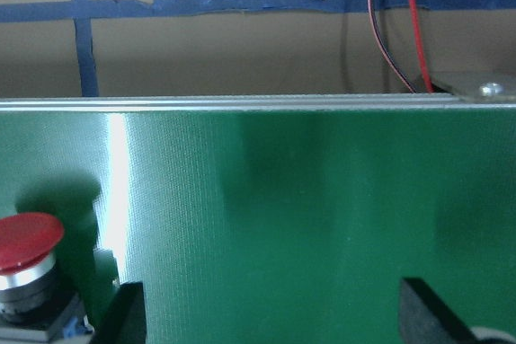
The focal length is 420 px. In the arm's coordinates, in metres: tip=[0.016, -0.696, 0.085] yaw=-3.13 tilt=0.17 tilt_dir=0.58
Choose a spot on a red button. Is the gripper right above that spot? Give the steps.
Red button: pixel (12, 243)
Going straight down, the gripper lands at: (272, 265)
Gap right in the image ≈ -0.102 m
Gap up in the image ≈ 0.016 m
Image right, in the arm's axes = (cos(yaw), sin(yaw)) = (cos(-3.13), sin(-3.13)) = (-1.000, -0.012)
Image up, in the arm's axes = (-sin(yaw), cos(yaw)) = (0.012, -1.000)
Move = gap right * image right + gap up * image up = -0.102 * (-1.000, -0.012) + 0.016 * (0.012, -1.000) = (0.102, -0.015) m
Goal = tip + move = (0.016, -0.696) + (0.102, -0.015) = (0.118, -0.711) m
Distance to move = sqrt(0.102^2 + (-0.015)^2) = 0.103 m
Lined up (within 0.02 m)? 0.103 >= 0.02, so no
